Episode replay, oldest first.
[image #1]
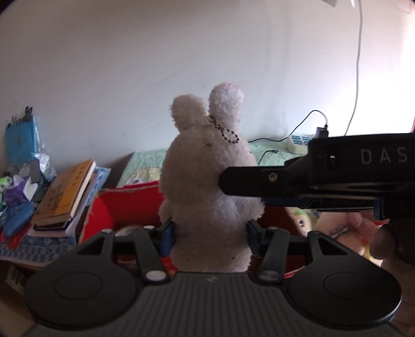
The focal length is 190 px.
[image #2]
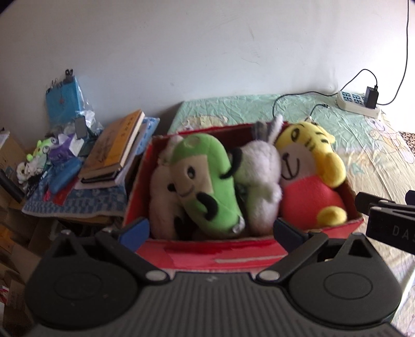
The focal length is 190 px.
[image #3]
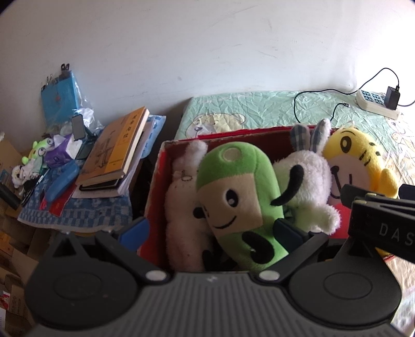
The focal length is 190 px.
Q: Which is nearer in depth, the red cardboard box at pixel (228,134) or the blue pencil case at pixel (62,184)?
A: The red cardboard box.
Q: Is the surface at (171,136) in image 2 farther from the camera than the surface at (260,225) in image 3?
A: Yep.
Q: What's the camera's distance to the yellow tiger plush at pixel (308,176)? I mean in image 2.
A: ~225 mm.
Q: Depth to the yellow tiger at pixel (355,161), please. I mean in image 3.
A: ~167 mm.
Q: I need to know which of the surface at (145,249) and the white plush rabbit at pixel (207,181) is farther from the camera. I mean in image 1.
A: The white plush rabbit at pixel (207,181).
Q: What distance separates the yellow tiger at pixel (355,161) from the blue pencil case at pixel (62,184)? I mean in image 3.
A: ~645 mm.
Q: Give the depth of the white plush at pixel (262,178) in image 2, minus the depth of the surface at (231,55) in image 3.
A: -266 mm.
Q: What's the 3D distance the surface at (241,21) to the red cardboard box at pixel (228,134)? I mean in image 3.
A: ~401 mm.
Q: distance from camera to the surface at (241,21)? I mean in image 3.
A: ~405 mm.
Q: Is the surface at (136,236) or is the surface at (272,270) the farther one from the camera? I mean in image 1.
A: The surface at (136,236).
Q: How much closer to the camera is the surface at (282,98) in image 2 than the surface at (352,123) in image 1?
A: 112 mm.
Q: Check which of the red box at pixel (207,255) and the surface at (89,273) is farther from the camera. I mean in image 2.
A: The red box at pixel (207,255).
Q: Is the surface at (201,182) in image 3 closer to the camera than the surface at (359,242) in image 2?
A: Nope.
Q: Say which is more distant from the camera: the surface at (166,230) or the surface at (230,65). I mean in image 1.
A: The surface at (230,65).
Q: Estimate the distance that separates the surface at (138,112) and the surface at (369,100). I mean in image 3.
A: ~709 mm.
